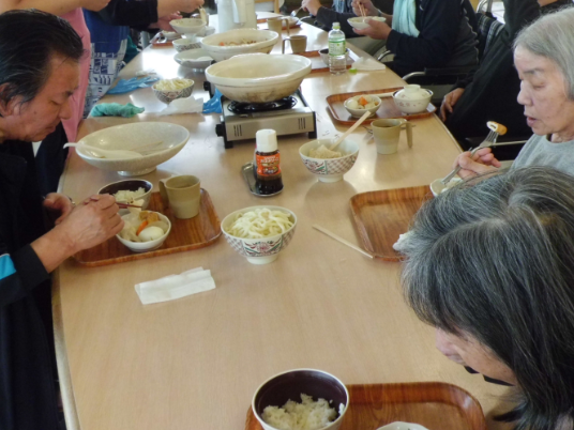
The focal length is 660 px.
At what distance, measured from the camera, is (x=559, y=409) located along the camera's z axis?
74 cm

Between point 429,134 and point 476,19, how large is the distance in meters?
1.54

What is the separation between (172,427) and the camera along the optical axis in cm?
100

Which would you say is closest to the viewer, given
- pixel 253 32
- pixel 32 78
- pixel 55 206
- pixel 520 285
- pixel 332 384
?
pixel 520 285

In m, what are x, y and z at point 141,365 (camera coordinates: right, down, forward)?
(-0.24, 0.25, 1.14)

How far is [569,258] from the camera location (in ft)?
2.20

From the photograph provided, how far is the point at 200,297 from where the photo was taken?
1308 millimetres

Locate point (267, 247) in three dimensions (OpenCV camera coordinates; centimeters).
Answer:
(-4, 7, 135)

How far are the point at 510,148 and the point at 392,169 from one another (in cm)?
85

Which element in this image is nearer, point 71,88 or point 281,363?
point 281,363

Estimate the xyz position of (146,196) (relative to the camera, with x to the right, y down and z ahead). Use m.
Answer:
(-0.34, -0.05, 1.63)

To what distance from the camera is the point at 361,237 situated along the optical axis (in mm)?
1466

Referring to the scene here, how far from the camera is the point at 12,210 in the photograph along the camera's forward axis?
1496 millimetres

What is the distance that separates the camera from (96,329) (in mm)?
1234

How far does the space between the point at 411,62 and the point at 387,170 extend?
1470 millimetres

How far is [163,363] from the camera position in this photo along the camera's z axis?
114 cm

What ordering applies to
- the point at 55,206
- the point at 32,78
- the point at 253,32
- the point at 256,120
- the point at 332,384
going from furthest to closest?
1. the point at 253,32
2. the point at 256,120
3. the point at 55,206
4. the point at 32,78
5. the point at 332,384

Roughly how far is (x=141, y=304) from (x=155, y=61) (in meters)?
2.22

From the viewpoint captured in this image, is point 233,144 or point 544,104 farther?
point 233,144

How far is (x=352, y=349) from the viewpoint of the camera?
113 centimetres

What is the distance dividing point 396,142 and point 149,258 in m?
0.82

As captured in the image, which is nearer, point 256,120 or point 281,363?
point 281,363

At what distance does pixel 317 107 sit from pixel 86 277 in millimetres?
1214
